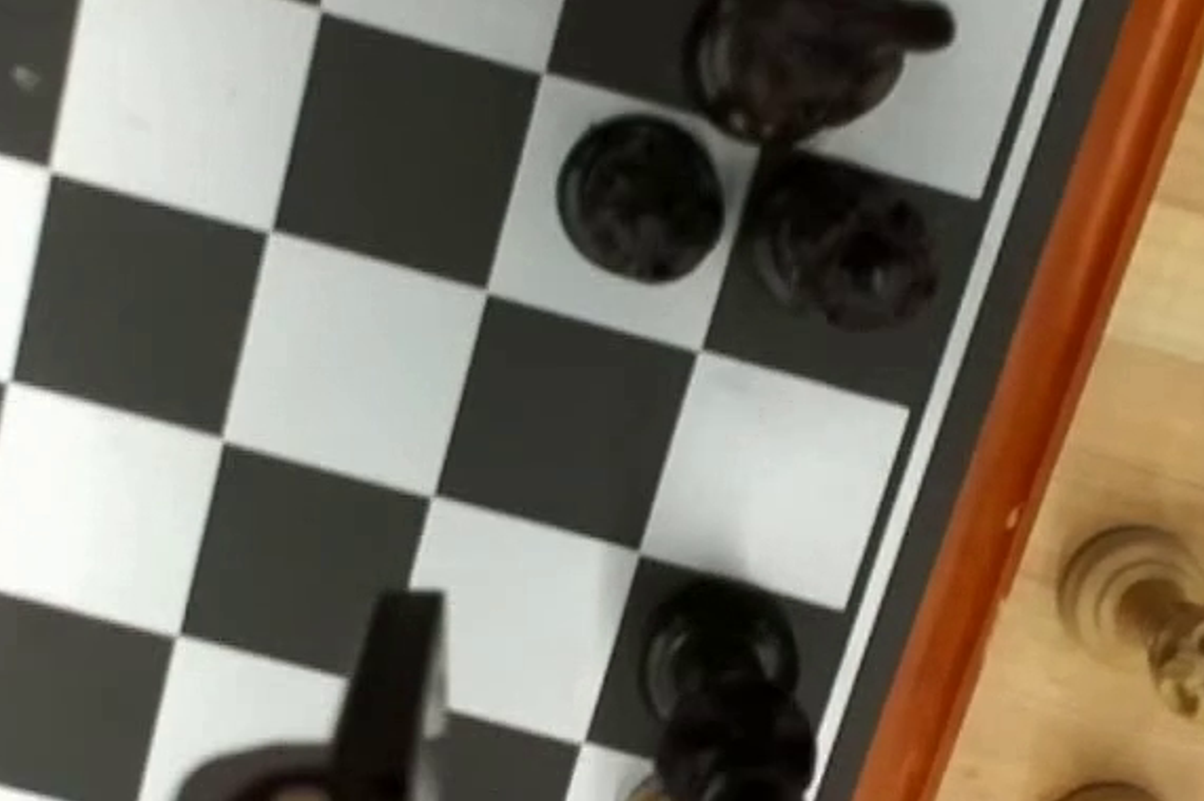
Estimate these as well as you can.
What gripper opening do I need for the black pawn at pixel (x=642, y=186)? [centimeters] Roughly 2.8 cm.
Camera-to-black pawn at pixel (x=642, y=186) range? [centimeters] Roughly 25.2 cm.
